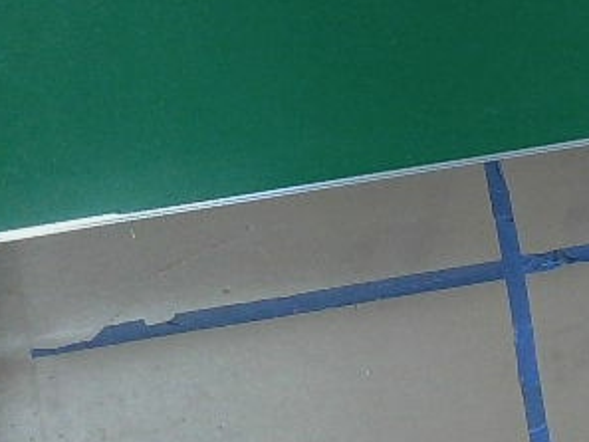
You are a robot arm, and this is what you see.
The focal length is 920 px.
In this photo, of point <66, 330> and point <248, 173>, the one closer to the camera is point <248, 173>.
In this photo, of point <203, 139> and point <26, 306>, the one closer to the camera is point <203, 139>.
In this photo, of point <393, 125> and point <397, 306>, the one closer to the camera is point <393, 125>.
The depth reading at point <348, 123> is 40.9 centimeters.
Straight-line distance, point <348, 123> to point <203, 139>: 6.4 centimeters.
